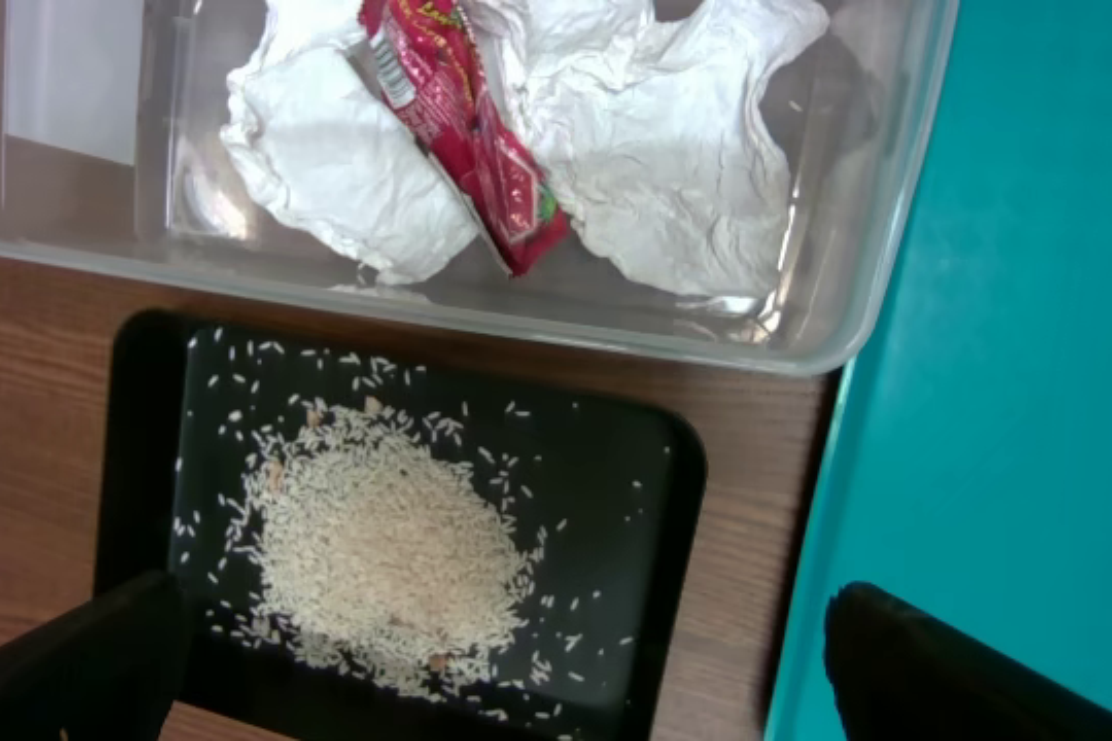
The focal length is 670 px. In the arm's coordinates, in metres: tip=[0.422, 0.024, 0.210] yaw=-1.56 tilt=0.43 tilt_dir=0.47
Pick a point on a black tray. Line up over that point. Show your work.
Black tray: pixel (606, 443)
Going straight down, the gripper lands at: (601, 412)
Error right in the picture ≈ 0.003 m
Error up in the picture ≈ -0.015 m
Picture right, in the arm's axes = (cos(yaw), sin(yaw)) = (cos(-1.56), sin(-1.56)) = (0.011, -1.000)
Picture up, in the arm's axes = (-sin(yaw), cos(yaw)) = (1.000, 0.011)
Move = error right * picture right + error up * picture up = 0.003 * (0.011, -1.000) + (-0.015) * (1.000, 0.011) = (-0.015, -0.003) m
Target = tip + move = (0.422, 0.024) + (-0.015, -0.003) = (0.407, 0.021) m
Length of the move = sqrt((-0.015)^2 + (-0.003)^2) = 0.015 m
Already lined up (within 0.02 m)? 0.015 < 0.02, so yes
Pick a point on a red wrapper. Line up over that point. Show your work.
Red wrapper: pixel (429, 62)
Going straight down, the gripper lands at: (601, 412)
Error right in the picture ≈ -0.068 m
Error up in the picture ≈ 0.144 m
Picture right, in the arm's axes = (cos(yaw), sin(yaw)) = (cos(-1.56), sin(-1.56)) = (0.011, -1.000)
Picture up, in the arm's axes = (-sin(yaw), cos(yaw)) = (1.000, 0.011)
Move = error right * picture right + error up * picture up = -0.068 * (0.011, -1.000) + 0.144 * (1.000, 0.011) = (0.143, 0.070) m
Target = tip + move = (0.422, 0.024) + (0.143, 0.070) = (0.565, 0.094) m
Length of the move = sqrt(0.143^2 + 0.070^2) = 0.159 m
Already lined up (within 0.02 m)? 0.159 >= 0.02, so no
